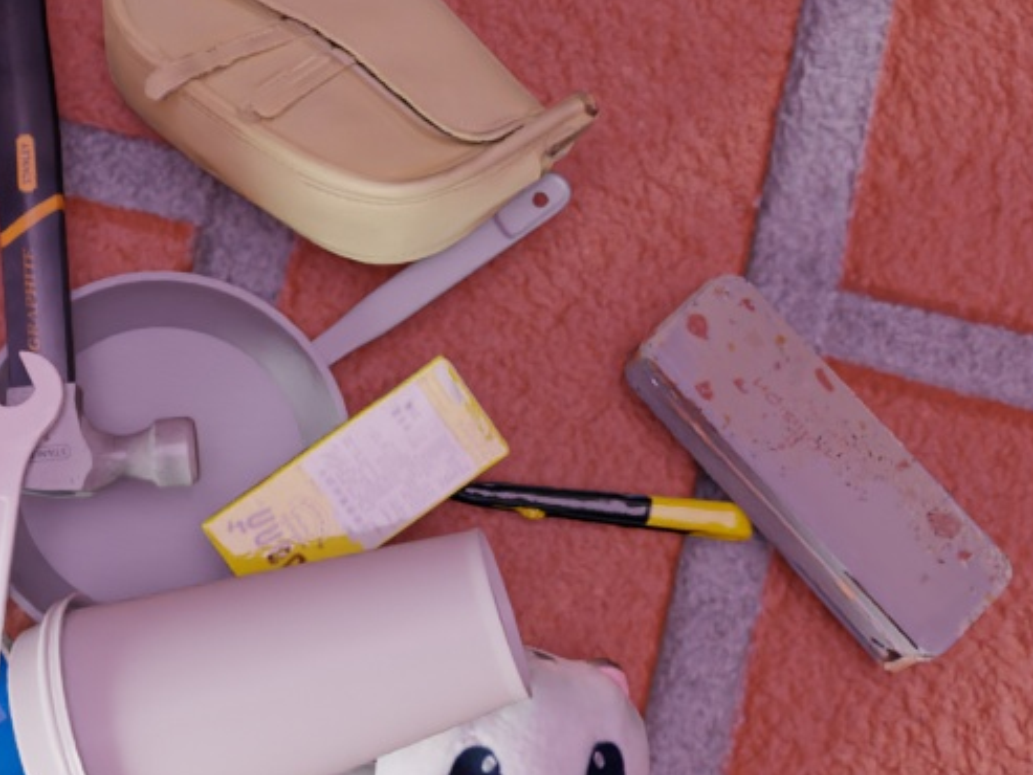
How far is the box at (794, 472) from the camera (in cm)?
98.9
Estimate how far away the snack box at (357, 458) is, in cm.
96.4
